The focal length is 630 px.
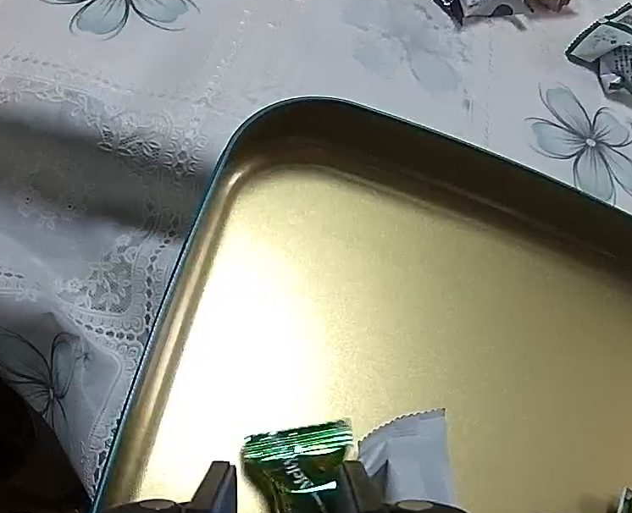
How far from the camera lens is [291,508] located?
0.172 meters

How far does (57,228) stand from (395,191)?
15.2 centimetres

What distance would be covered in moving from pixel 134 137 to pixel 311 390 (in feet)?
0.408

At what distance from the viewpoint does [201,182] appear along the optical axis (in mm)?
253

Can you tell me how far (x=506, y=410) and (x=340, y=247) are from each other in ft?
0.285

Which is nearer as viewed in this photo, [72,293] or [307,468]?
[307,468]

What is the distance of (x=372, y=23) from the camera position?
31.2 centimetres

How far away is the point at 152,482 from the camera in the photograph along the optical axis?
0.594ft

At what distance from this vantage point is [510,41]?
0.336 meters

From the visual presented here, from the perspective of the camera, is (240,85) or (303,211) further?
(240,85)

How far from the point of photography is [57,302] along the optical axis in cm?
26.1

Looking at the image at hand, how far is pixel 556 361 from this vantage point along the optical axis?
0.780 ft

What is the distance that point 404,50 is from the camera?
0.307 metres

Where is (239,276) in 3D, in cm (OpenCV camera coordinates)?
(-2.7, 0.7, 22.1)

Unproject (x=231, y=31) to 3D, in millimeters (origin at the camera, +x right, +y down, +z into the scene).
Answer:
(-39, -107, 284)

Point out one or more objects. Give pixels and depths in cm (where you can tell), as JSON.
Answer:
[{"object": "shallow gold tin tray", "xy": [250, 115]}, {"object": "flowered tablecloth", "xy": [30, 30], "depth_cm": 25.9}, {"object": "white packet", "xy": [408, 455], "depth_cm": 18.4}]

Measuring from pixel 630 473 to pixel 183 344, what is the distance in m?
0.183

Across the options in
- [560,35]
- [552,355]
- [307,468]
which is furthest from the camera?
[560,35]
